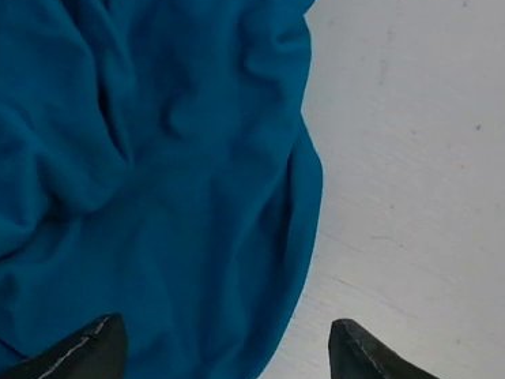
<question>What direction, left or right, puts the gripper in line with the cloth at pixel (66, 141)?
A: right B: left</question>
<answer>B</answer>
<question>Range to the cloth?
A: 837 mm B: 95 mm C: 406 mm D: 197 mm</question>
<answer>D</answer>
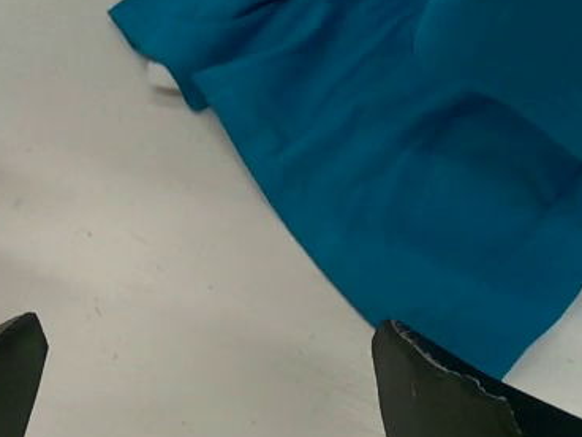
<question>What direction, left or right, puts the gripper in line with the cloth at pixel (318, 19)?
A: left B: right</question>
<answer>B</answer>
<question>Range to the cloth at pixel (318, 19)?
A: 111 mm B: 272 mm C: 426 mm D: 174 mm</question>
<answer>C</answer>
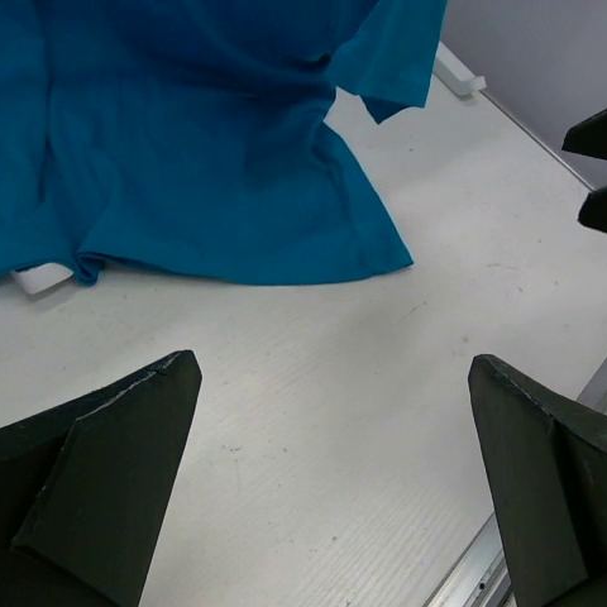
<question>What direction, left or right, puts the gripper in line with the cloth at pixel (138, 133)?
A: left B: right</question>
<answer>A</answer>
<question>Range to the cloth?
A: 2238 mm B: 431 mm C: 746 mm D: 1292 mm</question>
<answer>B</answer>
